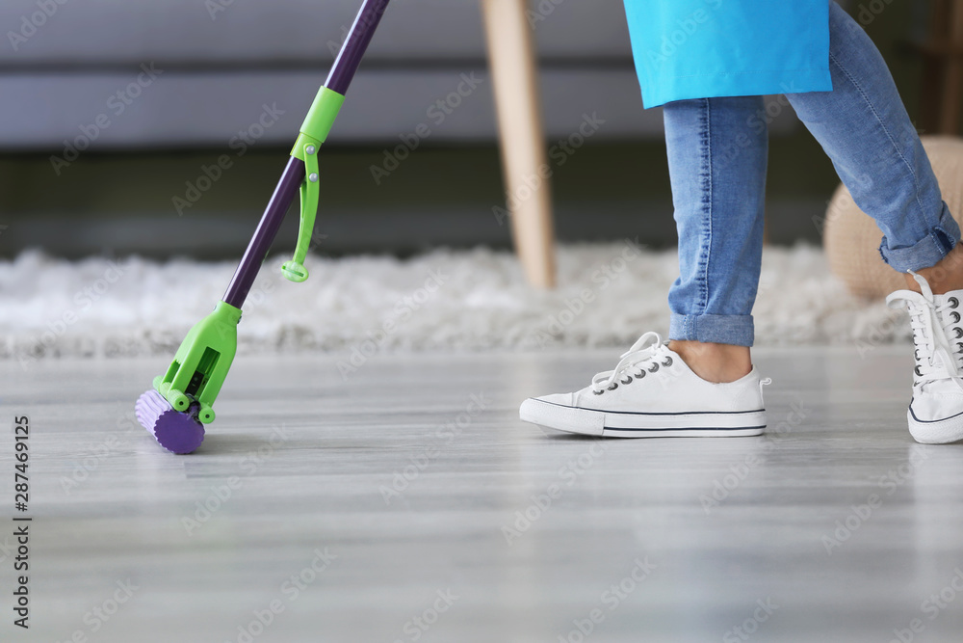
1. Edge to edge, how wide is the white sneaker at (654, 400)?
0.11 m
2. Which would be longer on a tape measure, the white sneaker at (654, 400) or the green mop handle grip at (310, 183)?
The white sneaker
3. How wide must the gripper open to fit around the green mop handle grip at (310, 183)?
0.04 m
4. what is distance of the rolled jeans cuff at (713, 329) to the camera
1.55 m
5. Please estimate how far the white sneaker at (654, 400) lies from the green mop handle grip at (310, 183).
0.44 m
